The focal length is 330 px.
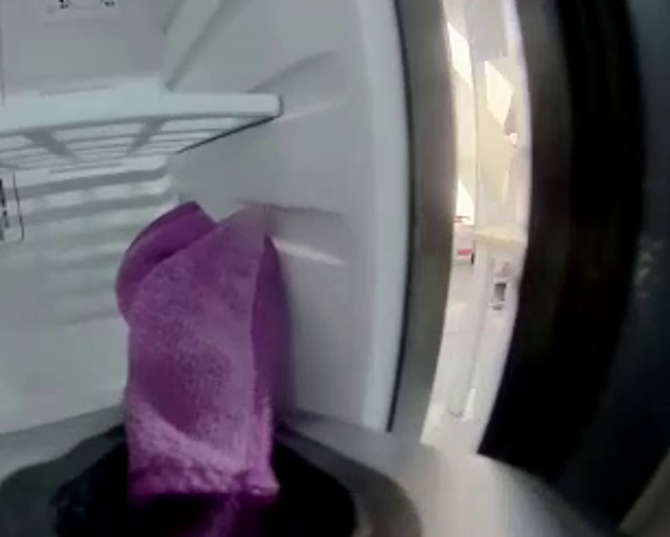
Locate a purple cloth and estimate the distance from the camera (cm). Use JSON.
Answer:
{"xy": [201, 348], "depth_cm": 7.9}

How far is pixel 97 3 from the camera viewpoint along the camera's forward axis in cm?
13.9

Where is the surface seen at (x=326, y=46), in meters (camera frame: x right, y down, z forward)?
(0.001, -0.049, 0.066)

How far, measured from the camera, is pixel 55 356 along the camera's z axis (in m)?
0.196

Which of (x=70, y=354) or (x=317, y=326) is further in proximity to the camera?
(x=70, y=354)

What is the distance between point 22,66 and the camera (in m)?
0.121

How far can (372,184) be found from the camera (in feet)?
0.221

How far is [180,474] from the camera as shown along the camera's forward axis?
0.204 ft

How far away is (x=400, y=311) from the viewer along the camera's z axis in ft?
0.252

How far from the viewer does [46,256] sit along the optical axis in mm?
183

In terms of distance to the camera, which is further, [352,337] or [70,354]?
[70,354]

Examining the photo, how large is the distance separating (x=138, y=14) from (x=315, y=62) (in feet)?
0.635

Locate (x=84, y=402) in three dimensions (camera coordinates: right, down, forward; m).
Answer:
(-0.199, 0.121, 0.212)

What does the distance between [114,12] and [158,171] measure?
0.124 meters

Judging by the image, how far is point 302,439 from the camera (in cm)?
8.3

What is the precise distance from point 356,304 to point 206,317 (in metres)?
0.040

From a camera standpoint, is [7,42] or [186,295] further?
[7,42]

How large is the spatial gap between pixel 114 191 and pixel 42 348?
0.145 m
